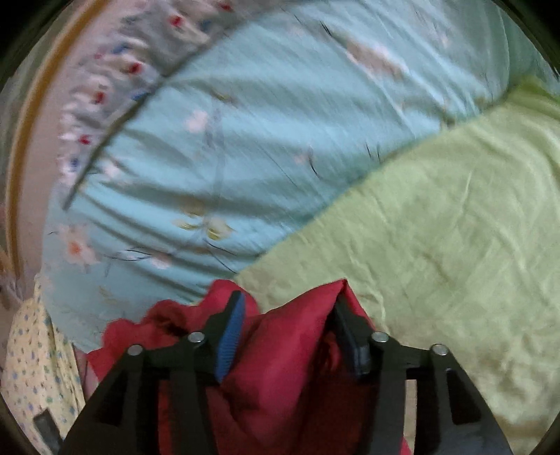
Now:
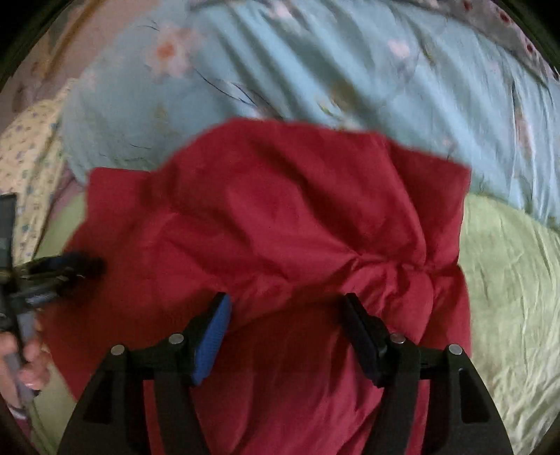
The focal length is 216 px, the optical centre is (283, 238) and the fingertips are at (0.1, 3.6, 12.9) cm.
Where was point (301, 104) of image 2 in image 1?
[169, 236]
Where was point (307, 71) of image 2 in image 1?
[155, 205]
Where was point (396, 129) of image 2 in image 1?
[246, 193]
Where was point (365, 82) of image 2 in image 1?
[193, 181]
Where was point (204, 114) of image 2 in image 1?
[128, 280]
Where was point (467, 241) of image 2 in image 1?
[390, 232]
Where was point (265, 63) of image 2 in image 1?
[128, 223]
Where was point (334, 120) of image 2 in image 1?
[201, 228]
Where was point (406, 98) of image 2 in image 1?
[234, 161]
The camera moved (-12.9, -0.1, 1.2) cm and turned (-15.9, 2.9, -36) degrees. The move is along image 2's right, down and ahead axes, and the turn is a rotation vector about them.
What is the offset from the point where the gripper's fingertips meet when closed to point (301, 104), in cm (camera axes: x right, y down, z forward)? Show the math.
Match in image 1: (169, 236)
Lens distortion: too large to triangulate
Estimated depth: about 21.6 cm
Right of the camera: about 2.1 cm
Down from the camera: about -15.8 cm
From the fingertips = (right, down, depth) - fingertips = (2.1, -15.8, 21.6) - (0.1, 3.6, 12.9) = (2.0, -19.4, 8.7) cm
Would closing now pinch that exact spot? no
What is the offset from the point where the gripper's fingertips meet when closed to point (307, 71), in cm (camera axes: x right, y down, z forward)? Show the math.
Match in image 1: (155, 205)
Lens distortion: too large to triangulate
Estimated depth: about 18.9 cm
Right of the camera: about 2.7 cm
Down from the camera: about -19.0 cm
From the fingertips = (right, down, depth) - fingertips = (2.7, -19.0, 18.9) - (0.1, 3.6, 12.9) = (2.6, -22.6, 6.0) cm
Would closing now pinch that exact spot? no
